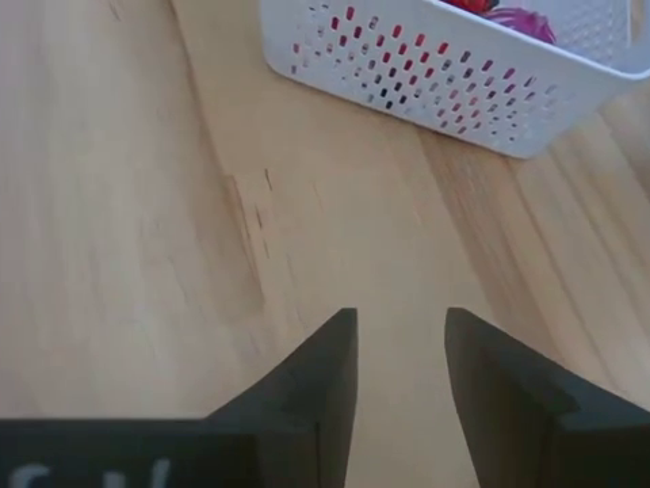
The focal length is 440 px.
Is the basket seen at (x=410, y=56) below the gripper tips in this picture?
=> No.
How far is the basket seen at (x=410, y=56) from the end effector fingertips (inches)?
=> 5.7 in.
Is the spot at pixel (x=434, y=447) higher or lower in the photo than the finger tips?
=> Lower.
